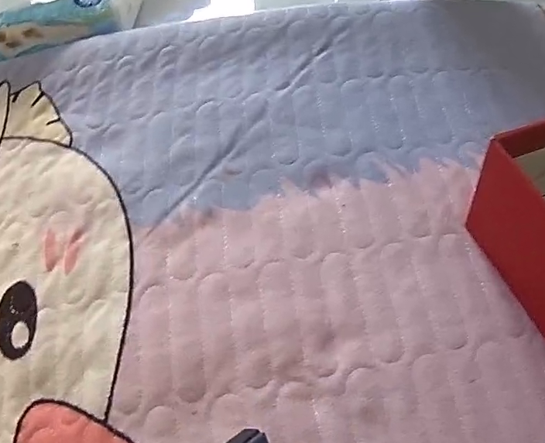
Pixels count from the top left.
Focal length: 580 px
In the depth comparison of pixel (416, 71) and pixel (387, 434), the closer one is pixel (387, 434).
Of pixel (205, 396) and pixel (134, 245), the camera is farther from pixel (134, 245).
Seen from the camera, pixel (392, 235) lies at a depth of 11.9 inches.
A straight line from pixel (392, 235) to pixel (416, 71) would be 5.5 inches long.
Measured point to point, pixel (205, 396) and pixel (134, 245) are 3.9 inches apart.
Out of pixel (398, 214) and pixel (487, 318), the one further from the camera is pixel (398, 214).
